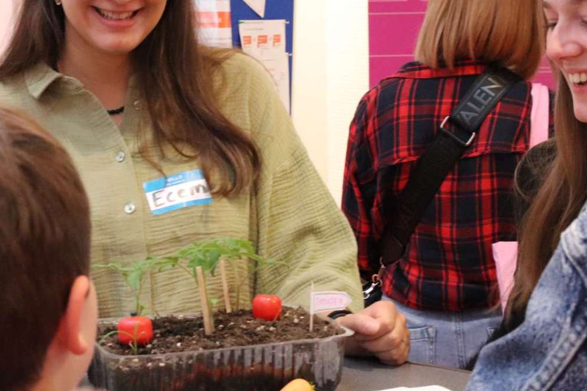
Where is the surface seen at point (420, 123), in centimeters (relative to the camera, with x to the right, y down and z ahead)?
(31, -18, 261)

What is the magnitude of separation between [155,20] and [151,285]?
2.11 feet

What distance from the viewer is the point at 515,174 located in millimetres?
2224

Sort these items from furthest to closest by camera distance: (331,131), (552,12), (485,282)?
(331,131)
(485,282)
(552,12)

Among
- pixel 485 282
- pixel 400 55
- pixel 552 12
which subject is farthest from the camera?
pixel 400 55

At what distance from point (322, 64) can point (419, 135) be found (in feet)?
18.3

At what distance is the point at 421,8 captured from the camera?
435 centimetres

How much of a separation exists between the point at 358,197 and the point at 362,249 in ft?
0.45

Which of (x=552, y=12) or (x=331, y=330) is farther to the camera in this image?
(x=552, y=12)

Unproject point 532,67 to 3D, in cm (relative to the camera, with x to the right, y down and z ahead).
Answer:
(61, -33, 271)

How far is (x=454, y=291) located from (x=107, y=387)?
1381mm

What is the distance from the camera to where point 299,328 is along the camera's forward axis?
150cm

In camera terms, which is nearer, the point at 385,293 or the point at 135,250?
the point at 135,250

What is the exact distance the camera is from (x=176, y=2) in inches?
83.4

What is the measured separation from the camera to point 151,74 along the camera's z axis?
6.77 feet

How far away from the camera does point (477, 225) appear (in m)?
2.60

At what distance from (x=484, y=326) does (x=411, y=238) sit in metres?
0.28

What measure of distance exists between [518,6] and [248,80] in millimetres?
832

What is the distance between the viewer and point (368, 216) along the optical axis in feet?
9.07

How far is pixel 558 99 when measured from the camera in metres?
1.82

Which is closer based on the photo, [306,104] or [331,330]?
[331,330]

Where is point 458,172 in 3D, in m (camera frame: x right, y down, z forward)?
(0.40, -0.06, 2.59)

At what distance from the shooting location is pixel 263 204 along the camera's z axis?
203 cm
